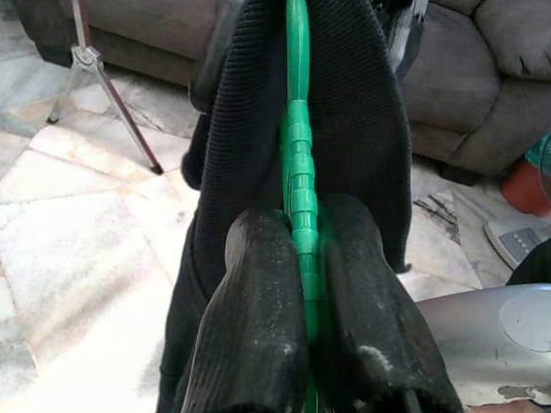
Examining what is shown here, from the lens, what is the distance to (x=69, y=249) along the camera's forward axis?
0.930 metres

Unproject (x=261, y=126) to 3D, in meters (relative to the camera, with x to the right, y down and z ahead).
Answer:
(-0.004, -0.025, 0.120)

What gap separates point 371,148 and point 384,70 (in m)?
0.025

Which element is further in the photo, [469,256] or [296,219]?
[469,256]

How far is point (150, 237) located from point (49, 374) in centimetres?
36.6

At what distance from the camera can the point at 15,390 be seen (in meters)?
0.735

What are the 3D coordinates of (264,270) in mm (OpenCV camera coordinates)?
(-2, 11, 66)

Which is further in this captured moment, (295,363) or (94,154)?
(94,154)

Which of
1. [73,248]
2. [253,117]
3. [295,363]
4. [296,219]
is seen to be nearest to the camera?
[295,363]

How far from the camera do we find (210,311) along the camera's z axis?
0.216 feet

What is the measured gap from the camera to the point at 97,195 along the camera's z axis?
1.044 m

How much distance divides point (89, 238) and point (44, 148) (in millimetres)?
359

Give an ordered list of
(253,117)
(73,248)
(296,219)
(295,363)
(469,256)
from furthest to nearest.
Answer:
(469,256) > (73,248) > (253,117) > (296,219) > (295,363)

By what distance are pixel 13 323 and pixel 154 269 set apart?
1.001 feet

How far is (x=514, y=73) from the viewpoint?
41.19 inches

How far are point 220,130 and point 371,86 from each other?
0.152 feet

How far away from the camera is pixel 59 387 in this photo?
756 millimetres

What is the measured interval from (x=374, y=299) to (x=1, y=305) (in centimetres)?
98.5

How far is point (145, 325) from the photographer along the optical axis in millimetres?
868

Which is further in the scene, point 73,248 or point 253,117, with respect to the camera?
point 73,248

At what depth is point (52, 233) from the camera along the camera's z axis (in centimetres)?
94.8

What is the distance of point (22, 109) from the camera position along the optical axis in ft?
3.964

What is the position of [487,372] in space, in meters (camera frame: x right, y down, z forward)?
(0.157, 0.123, 0.291)
